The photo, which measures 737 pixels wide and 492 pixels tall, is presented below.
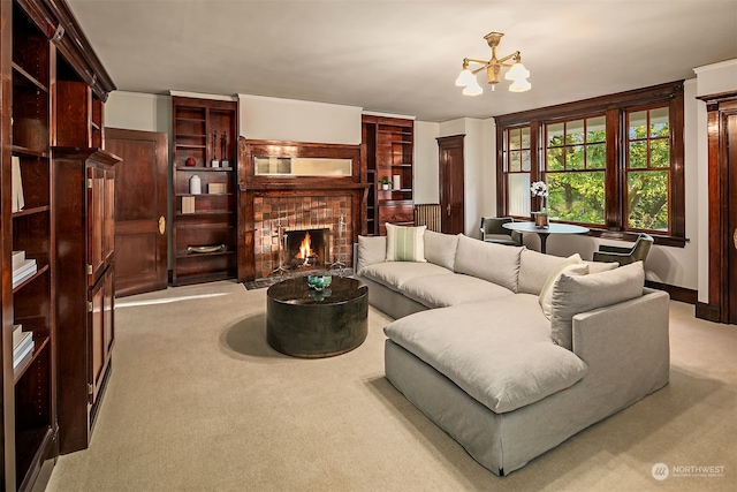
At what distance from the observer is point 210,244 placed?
6.20 metres

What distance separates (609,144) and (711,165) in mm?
1724

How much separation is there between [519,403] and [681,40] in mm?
3653

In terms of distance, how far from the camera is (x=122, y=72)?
4.64 m

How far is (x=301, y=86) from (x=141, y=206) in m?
2.53

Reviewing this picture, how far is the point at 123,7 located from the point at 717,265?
577 cm

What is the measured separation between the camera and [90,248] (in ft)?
7.51

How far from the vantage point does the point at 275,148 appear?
609cm

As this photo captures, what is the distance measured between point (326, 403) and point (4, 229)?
1.86 metres

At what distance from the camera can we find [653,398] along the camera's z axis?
262 cm

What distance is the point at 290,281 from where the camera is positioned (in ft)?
13.3

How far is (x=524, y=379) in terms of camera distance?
6.51 ft

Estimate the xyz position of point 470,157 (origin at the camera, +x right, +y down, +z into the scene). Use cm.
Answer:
(187, -163, 771)

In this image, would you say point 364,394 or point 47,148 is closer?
point 47,148

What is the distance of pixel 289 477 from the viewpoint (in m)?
1.94

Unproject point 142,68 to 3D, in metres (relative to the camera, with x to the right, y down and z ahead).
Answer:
(-2.44, -1.92, 4.53)

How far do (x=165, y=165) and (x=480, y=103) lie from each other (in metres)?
4.58

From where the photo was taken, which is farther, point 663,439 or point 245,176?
point 245,176

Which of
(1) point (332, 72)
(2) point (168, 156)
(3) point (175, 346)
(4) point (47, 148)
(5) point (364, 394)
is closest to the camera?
(4) point (47, 148)

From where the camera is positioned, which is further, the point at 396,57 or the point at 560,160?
the point at 560,160

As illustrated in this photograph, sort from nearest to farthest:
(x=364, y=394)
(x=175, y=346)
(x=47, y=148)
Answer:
1. (x=47, y=148)
2. (x=364, y=394)
3. (x=175, y=346)

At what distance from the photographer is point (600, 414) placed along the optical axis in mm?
2336

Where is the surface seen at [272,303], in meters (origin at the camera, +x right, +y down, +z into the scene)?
(-0.79, 0.47, 3.45)
